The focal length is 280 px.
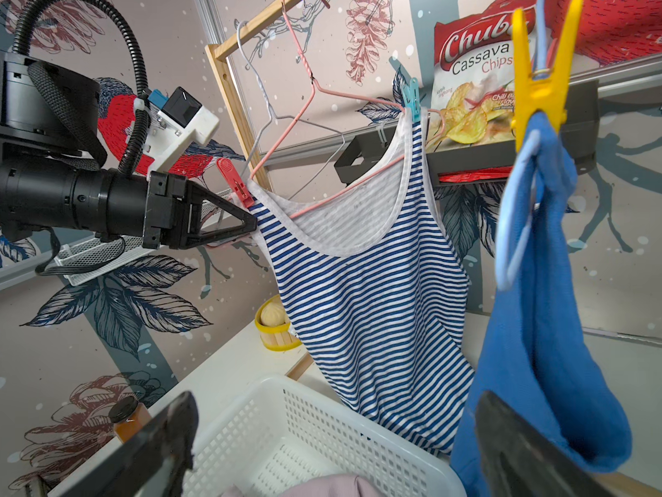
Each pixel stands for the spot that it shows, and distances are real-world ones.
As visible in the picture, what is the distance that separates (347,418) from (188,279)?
588mm

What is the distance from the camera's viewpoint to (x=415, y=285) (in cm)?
39.8

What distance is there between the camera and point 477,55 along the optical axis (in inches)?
16.49

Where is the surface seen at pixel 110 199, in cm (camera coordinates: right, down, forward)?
(-19.6, -4.0, 24.9)

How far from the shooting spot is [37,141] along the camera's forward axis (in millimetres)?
225

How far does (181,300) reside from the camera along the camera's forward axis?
2.502 ft

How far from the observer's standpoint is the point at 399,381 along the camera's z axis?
416 millimetres

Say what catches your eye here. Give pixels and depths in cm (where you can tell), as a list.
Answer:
- yellow clothespin (539,81)
- teal clothespin (411,96)
- red clothespin (235,183): 32.7 cm
- pale blue hanger (504,232)

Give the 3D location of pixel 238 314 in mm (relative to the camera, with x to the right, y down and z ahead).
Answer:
(-297, 196, 900)

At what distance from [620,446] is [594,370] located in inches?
1.98

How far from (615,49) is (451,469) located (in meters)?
0.575

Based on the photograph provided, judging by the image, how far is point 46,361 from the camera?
568mm

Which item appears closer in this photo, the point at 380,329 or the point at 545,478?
the point at 545,478

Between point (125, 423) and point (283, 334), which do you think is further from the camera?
point (283, 334)

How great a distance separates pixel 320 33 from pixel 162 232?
1.969ft

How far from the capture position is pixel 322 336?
37.4 cm

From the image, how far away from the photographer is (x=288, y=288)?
0.361m

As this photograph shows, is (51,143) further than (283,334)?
No
